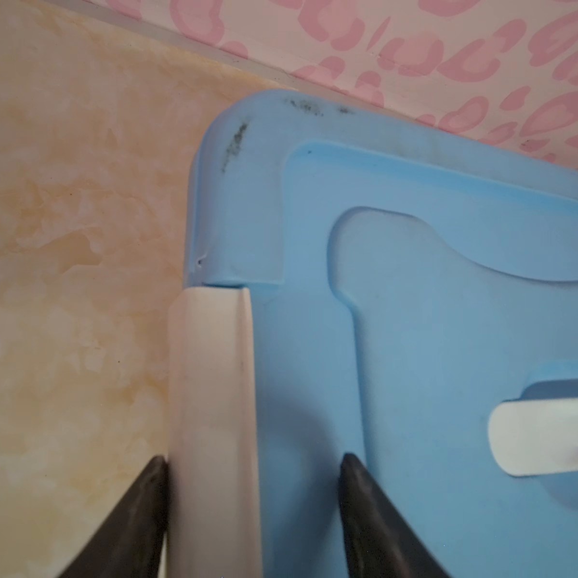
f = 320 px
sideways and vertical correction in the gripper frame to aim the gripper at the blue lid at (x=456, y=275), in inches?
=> 3.3 in right and 1.3 in up
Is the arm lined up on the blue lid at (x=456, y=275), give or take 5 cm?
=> no
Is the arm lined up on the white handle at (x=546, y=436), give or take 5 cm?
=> no
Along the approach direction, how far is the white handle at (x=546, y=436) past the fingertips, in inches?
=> 1.0 in
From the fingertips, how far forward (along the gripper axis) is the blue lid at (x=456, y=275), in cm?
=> 5.7 cm
